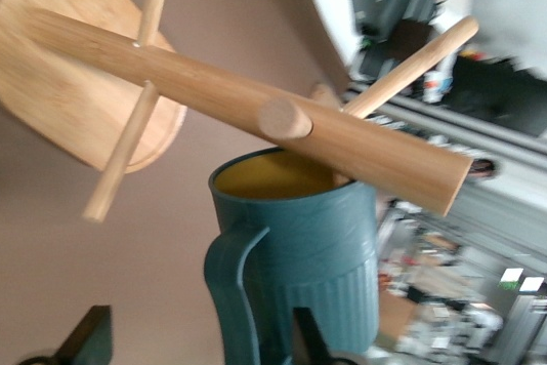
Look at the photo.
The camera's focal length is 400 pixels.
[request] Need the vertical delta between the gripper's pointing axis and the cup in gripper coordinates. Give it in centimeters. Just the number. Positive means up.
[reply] 3.1
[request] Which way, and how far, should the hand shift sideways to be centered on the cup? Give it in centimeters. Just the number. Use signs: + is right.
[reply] 3.8
